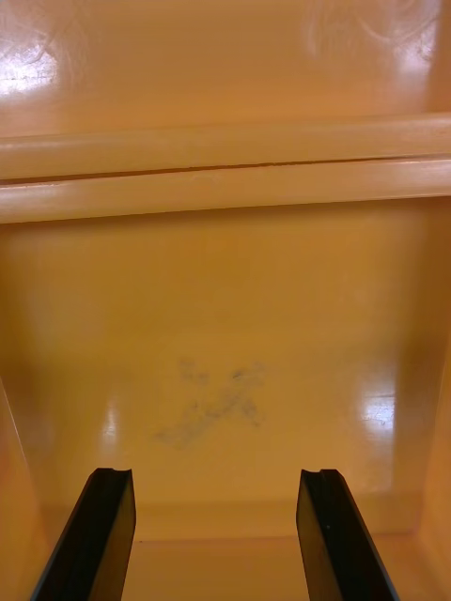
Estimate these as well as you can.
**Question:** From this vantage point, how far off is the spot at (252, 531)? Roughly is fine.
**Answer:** Maybe 30 centimetres.

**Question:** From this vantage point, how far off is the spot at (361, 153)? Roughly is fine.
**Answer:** Maybe 14 centimetres.

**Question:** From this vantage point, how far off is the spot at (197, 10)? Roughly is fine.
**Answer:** Maybe 18 centimetres.

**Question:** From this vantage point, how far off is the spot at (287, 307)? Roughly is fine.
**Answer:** Maybe 23 centimetres.

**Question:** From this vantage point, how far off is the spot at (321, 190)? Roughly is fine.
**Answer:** Maybe 15 centimetres.

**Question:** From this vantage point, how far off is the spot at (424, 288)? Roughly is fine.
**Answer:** Maybe 23 centimetres.

